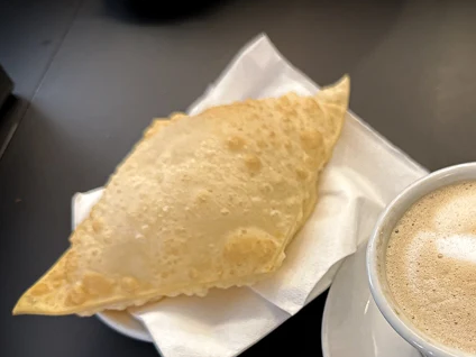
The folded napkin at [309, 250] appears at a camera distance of 38.3 cm.
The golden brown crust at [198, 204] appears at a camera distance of 37.7 cm.
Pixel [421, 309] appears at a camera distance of 32.0 cm.
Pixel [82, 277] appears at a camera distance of 37.6 cm.
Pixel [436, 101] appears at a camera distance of 48.7 cm.
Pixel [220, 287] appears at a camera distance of 38.1 cm.
